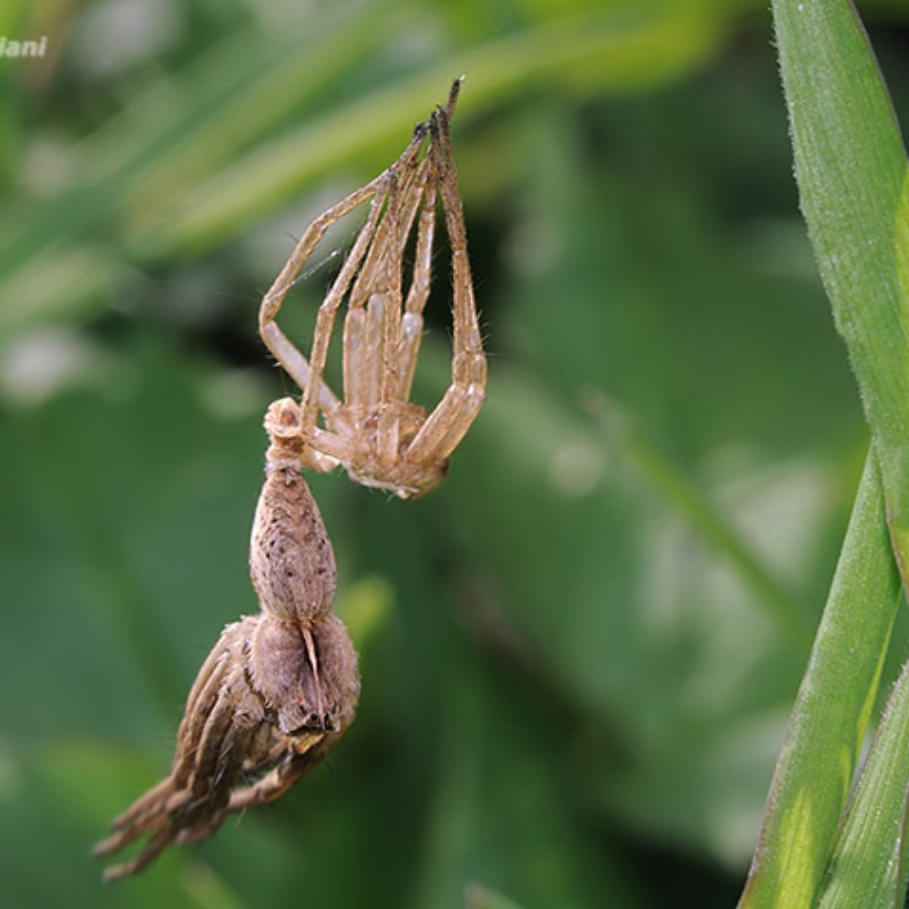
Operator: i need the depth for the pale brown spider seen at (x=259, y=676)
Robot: about 0.10 meters
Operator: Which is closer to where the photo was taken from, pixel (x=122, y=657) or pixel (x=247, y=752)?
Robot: pixel (x=247, y=752)
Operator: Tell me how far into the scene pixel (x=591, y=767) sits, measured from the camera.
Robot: about 0.15 meters
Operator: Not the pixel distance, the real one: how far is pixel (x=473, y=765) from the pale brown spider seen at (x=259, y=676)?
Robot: about 0.04 meters
